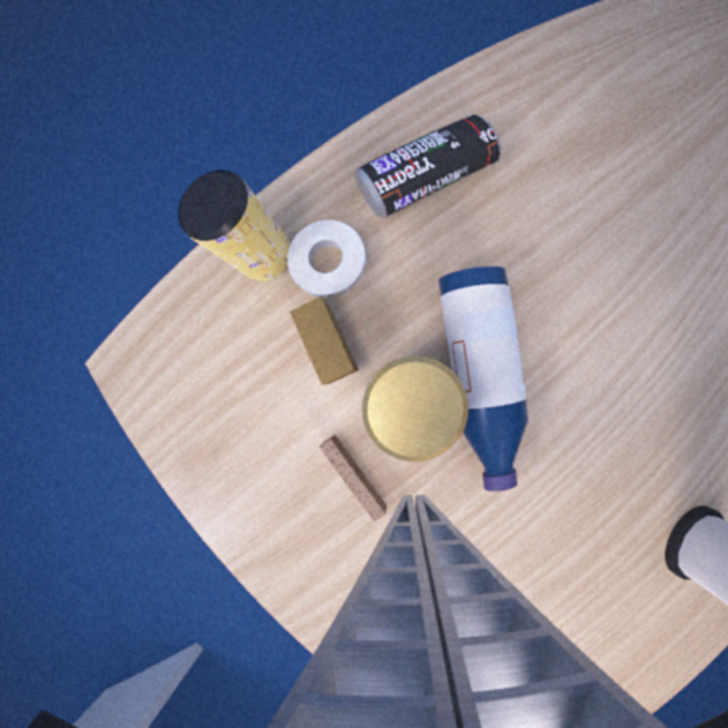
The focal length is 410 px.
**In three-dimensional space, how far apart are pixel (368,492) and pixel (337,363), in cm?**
11.5

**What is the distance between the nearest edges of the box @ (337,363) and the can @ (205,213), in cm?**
4.6

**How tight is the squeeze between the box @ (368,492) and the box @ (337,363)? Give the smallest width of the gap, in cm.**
4.6

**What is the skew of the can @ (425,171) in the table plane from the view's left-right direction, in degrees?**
30

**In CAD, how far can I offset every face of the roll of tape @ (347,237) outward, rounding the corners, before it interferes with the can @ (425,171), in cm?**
2.6

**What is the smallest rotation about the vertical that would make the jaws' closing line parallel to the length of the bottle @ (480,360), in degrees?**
82

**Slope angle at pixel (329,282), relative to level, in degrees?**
0

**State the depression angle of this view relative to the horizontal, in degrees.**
86

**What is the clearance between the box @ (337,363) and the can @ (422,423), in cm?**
1.7

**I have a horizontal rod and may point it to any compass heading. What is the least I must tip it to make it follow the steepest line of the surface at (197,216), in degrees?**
0

